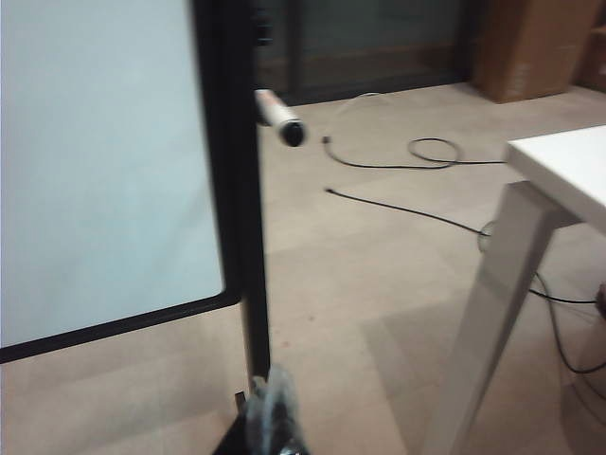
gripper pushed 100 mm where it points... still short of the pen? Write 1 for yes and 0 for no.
1

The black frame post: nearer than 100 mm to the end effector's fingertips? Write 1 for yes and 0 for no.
0

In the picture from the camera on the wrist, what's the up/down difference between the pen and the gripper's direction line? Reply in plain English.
To bring the jaws onto the pen vertically in the wrist view, the gripper should travel 1 mm up.

